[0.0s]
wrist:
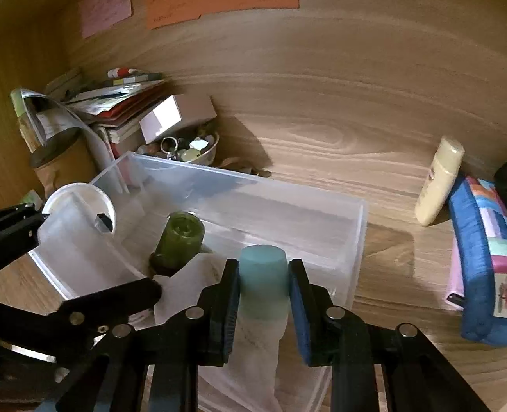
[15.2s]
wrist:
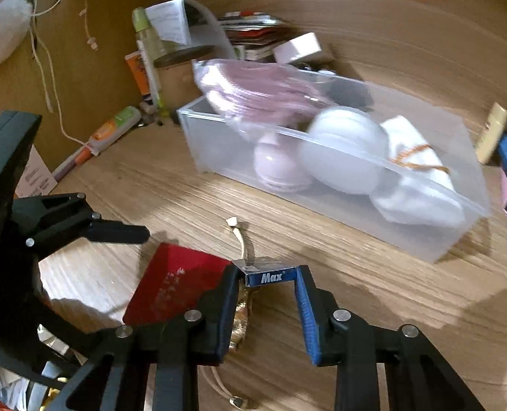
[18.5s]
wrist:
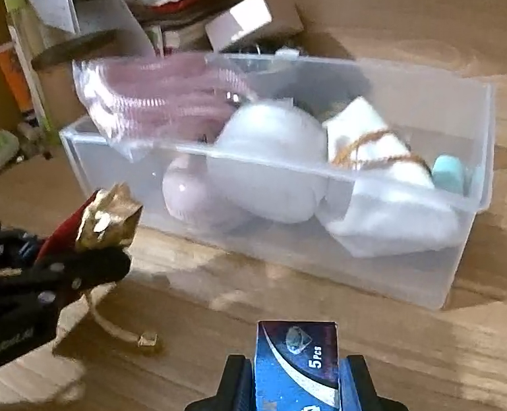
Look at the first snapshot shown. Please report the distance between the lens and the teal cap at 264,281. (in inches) Approx. 4.2 inches.
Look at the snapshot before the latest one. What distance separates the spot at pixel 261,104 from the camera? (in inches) Approx. 5.6 inches.
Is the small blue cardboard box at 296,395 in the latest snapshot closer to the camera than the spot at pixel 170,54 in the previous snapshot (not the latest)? Yes.
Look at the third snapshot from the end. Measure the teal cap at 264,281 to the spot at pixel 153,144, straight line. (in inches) Approx. 9.5 inches.
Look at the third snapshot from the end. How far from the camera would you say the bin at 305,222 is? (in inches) Approx. 8.0 inches.
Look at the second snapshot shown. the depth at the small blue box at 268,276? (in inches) Approx. 4.5 inches.
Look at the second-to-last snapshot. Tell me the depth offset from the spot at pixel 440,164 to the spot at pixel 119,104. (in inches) Approx. 9.9 inches.
